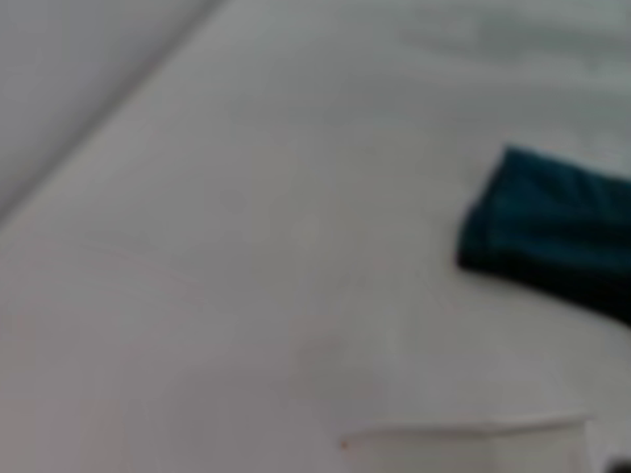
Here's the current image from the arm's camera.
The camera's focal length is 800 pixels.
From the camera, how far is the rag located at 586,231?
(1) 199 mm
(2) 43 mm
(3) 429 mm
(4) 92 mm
3

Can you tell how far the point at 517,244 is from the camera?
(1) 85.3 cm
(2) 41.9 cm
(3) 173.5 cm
2

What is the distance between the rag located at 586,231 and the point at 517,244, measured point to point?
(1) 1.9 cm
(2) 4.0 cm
2

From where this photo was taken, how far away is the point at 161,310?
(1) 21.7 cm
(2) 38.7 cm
2

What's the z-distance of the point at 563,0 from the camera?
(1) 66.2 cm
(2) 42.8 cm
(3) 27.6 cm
1

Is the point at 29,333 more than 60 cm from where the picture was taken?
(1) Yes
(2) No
2

